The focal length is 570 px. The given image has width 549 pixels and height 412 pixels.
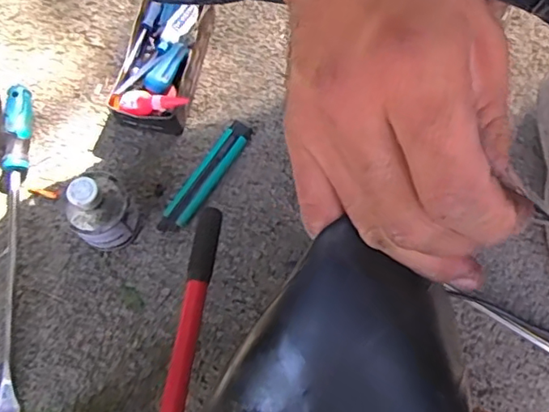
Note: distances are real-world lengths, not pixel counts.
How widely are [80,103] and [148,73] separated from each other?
10.4 centimetres

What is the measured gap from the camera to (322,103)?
0.190 metres

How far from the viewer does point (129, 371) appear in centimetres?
59.9

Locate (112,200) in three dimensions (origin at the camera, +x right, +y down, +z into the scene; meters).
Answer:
(-0.162, -0.007, 0.574)

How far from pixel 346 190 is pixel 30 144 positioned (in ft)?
1.824

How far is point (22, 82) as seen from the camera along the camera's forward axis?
2.282 feet

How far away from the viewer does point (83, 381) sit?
1.952ft

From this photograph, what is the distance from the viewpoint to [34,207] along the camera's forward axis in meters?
0.647

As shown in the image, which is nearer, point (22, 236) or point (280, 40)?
point (22, 236)

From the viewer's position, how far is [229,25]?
0.734 m

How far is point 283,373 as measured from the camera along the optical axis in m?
0.218

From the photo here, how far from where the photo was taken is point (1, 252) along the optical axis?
631 mm

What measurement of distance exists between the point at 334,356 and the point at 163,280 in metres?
0.441

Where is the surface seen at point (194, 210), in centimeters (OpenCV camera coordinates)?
(-9.0, 0.3, 64.6)

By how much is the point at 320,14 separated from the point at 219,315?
46.0 cm

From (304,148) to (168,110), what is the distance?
1.513 feet

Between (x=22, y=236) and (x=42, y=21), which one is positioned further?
(x=42, y=21)

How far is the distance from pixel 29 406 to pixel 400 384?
0.496 meters

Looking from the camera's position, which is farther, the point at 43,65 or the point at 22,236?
the point at 43,65

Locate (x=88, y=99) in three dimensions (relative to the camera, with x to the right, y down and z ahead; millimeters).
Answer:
(-226, -132, 694)

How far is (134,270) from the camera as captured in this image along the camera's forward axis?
2.073 feet
